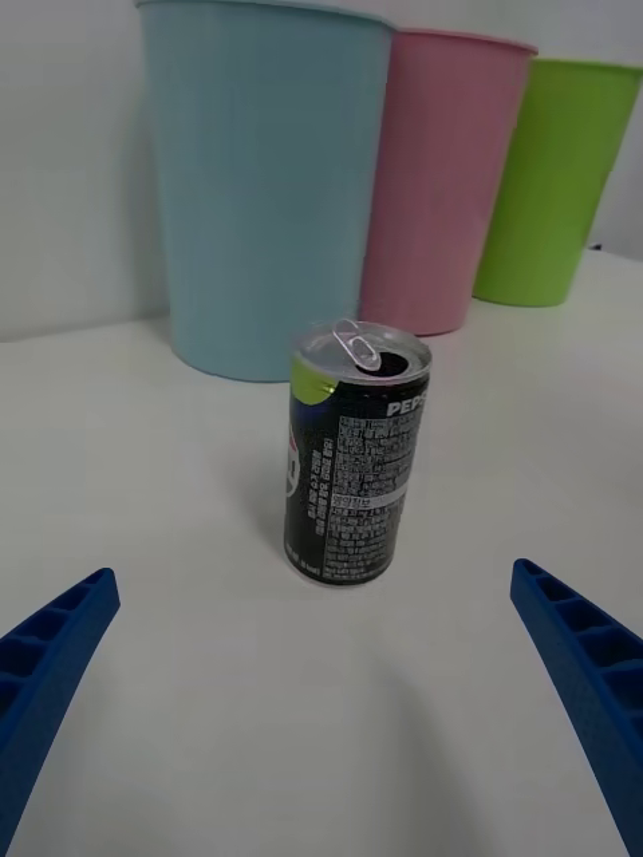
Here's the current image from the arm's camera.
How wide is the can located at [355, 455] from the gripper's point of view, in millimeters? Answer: Close to 49 mm.
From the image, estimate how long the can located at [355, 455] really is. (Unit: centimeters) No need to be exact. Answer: It's about 11 cm long.
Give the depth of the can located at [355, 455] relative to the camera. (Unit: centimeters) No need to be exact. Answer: I'd estimate 19 cm.
